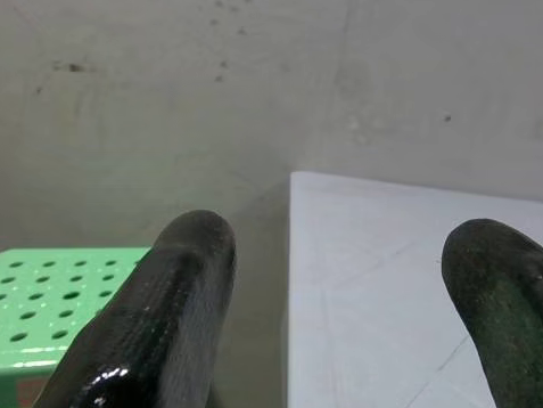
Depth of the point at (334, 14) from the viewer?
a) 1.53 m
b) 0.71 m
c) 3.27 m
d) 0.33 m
b

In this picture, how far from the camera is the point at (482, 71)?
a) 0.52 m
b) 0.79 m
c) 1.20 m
b

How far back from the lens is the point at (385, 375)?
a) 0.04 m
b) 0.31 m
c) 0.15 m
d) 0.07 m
b

